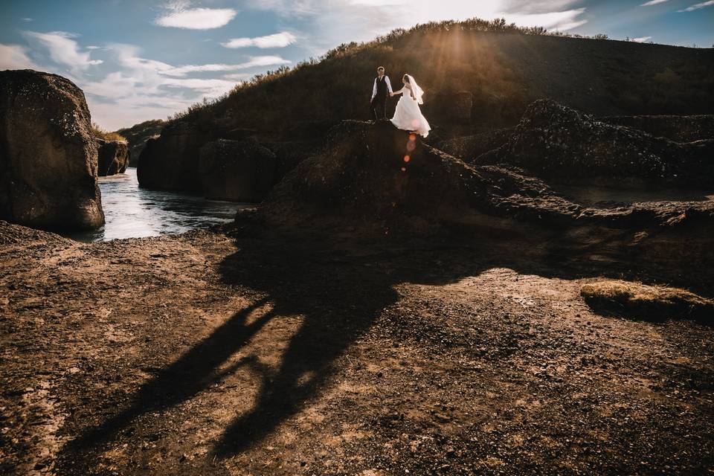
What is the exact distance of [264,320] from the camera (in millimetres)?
5047

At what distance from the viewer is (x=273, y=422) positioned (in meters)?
3.11

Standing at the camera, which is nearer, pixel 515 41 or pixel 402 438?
pixel 402 438

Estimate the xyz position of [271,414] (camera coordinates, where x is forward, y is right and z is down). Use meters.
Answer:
(3.21, -0.69, 1.43)

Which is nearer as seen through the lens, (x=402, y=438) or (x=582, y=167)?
(x=402, y=438)

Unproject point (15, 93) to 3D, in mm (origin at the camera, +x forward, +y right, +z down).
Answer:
(10219, -8774, -3722)

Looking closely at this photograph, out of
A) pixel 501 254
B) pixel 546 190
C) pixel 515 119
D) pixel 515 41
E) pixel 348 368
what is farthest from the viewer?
pixel 515 41

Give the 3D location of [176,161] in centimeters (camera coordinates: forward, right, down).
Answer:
(2267, -1030, -439)

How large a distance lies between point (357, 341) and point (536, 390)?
1882 millimetres

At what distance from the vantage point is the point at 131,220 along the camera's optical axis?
13.3 meters

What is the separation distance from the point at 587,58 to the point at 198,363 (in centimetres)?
3543

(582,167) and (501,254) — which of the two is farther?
(582,167)

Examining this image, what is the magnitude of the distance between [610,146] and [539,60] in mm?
22944

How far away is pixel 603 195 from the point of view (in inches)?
341

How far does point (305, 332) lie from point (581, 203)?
6641mm

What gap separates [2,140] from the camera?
33.0 ft

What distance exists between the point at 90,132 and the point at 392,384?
12.3 meters

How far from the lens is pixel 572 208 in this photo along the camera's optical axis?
303 inches

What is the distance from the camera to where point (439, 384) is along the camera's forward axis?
361 centimetres

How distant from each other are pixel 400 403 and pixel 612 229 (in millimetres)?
5427

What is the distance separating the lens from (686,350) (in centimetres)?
393

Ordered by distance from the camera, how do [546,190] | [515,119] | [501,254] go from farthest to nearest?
[515,119] → [546,190] → [501,254]

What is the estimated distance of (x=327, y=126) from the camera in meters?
20.9
